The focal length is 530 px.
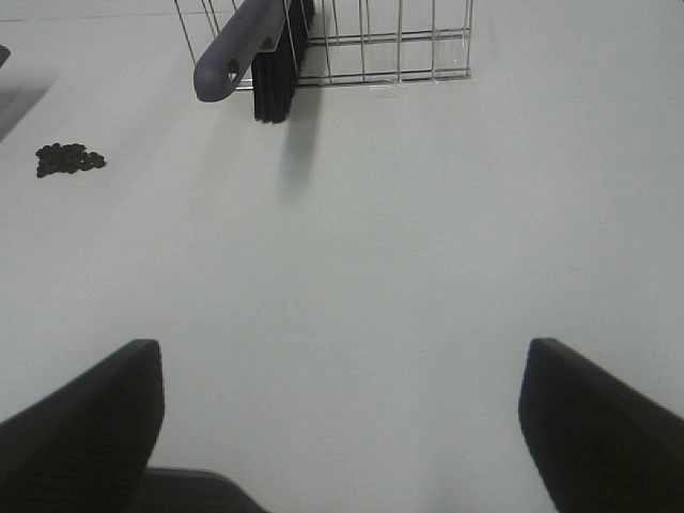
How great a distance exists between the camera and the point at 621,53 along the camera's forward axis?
22.24 inches

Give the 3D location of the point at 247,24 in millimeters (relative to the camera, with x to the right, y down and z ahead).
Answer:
(-77, -175, 439)

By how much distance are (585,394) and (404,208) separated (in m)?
0.371

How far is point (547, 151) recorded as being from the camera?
487mm

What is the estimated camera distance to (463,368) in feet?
1.205

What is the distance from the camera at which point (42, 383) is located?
0.392 m

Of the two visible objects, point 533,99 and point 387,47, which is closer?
point 533,99

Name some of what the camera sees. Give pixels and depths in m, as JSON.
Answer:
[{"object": "brush handle", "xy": [242, 48], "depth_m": 0.417}]

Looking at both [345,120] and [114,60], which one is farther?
[114,60]

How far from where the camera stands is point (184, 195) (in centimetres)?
49.7

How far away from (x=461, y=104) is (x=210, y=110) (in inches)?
10.37

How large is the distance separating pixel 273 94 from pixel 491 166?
225mm

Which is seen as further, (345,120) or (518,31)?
(518,31)

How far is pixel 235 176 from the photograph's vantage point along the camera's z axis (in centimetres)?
50.6

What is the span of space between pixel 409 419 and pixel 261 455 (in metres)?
0.098

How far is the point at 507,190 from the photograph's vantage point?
463 mm

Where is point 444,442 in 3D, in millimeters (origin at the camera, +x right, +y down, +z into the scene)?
(64, 129, 339)

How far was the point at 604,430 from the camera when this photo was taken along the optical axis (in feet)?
0.291
